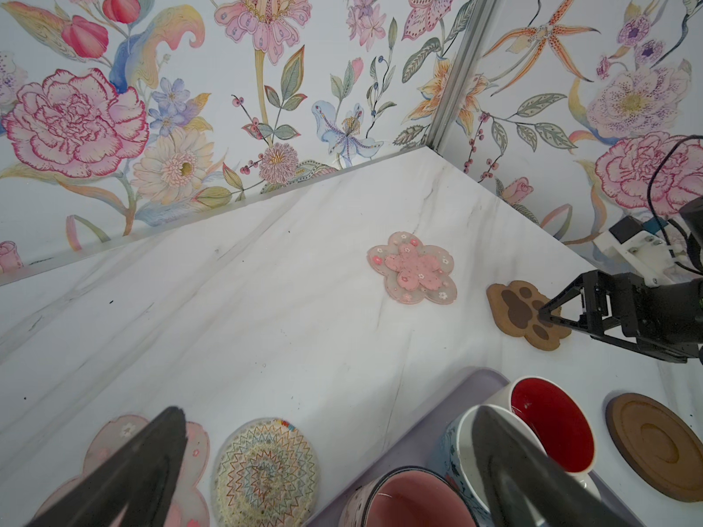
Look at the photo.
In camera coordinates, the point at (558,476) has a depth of 0.070 m.
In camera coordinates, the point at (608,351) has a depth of 0.486 m.
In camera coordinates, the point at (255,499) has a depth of 0.291 m.
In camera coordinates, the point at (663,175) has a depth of 0.542 m.
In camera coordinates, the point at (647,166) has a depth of 0.552 m.
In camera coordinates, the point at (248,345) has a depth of 0.384 m.
